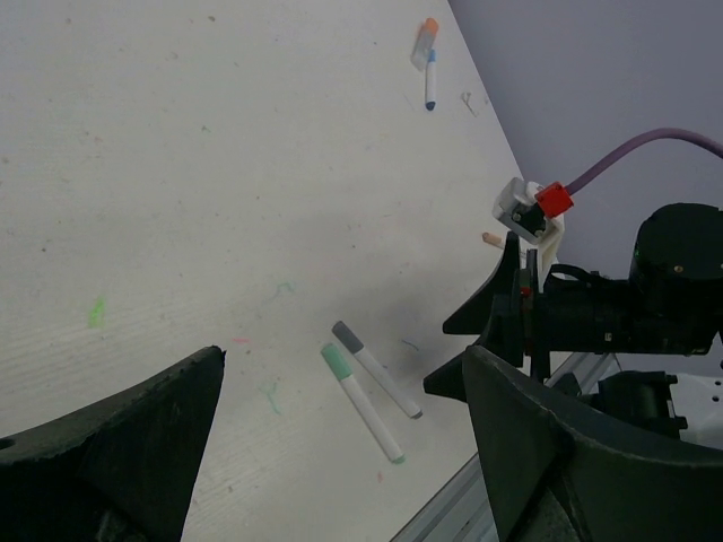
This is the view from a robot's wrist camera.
Give the depth of the spot at pixel (69, 70) relative to the camera.
A) 92.0 cm
B) 52.9 cm
C) 30.4 cm
C
Camera distance of the spot at pixel (273, 387)?
A) 54.6 cm
B) 89.1 cm
C) 33.5 cm
D) 20.6 cm
C
Need depth of the spot at pixel (498, 443) from the camera.
A) 29.8 cm
B) 6.5 cm
C) 10.8 cm
D) 17.9 cm
C
How much distance separates the camera from the spot at pixel (171, 396)?
A) 2.8 cm
B) 5.4 cm
C) 1.5 cm
D) 10.4 cm
D
Given the spot at pixel (445, 300) and the spot at pixel (496, 236), return the one farther from the camera.
A) the spot at pixel (445, 300)
B) the spot at pixel (496, 236)
B
In this photo, does the spot at pixel (599, 298) lie less than 50 cm from the point the shot was taken from?
A) Yes
B) No
A
